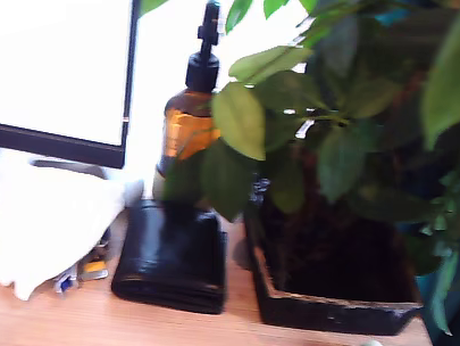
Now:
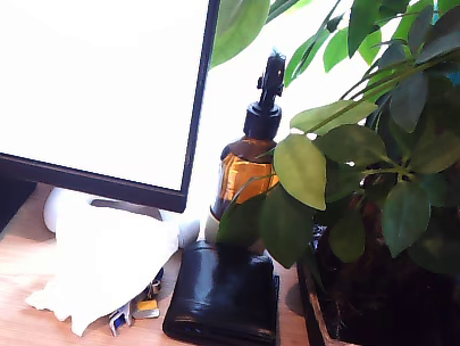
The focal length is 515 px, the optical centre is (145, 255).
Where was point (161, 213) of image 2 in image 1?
[104, 171]
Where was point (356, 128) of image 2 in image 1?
[291, 74]
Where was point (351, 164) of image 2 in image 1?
[288, 112]
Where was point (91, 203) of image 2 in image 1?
[33, 163]
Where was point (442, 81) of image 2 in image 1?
[372, 23]
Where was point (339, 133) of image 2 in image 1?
[275, 80]
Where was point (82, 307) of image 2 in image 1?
[26, 271]
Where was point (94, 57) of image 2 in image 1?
[20, 3]
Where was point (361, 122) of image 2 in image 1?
[297, 68]
